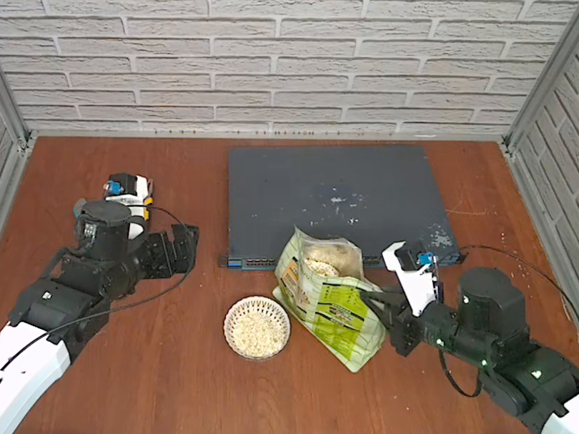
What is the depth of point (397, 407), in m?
0.850
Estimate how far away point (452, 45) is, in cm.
108.1
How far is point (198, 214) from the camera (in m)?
1.093
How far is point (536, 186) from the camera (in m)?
1.198
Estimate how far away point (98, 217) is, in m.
0.573
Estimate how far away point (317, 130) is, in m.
1.267
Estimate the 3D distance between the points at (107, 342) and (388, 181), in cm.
65.1
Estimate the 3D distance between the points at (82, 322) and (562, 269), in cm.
99.1
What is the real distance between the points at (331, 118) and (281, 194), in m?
0.274
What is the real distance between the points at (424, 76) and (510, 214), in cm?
34.9
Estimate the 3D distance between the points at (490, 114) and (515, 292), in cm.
76.1
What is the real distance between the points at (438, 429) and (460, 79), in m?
0.721
